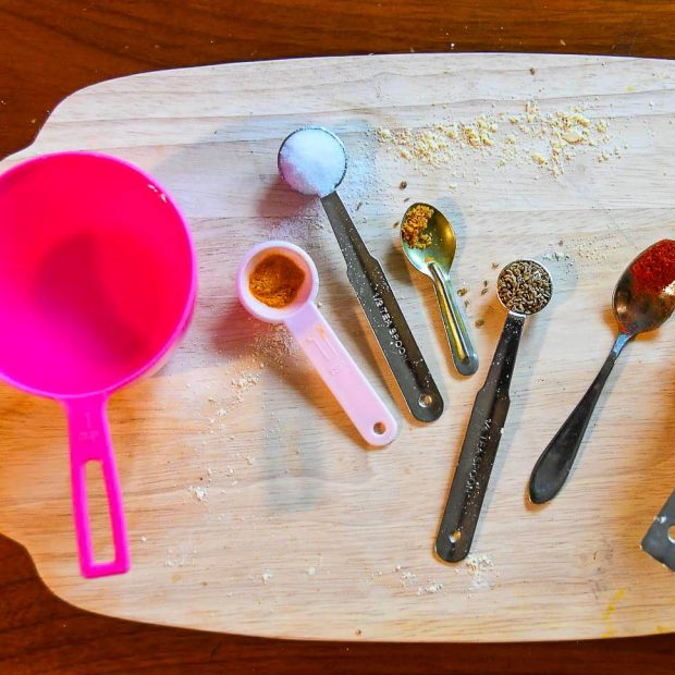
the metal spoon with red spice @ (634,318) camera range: 35.4 cm
